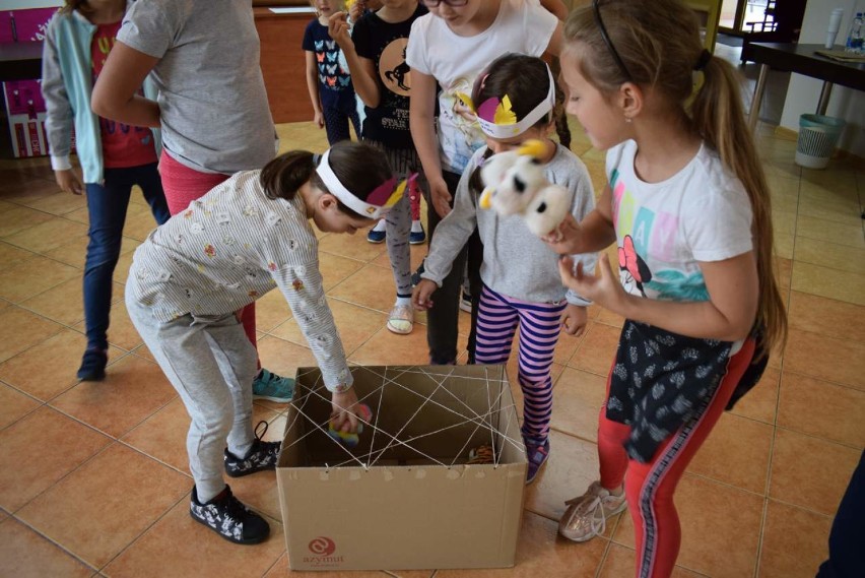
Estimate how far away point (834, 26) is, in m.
3.86
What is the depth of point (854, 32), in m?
3.81
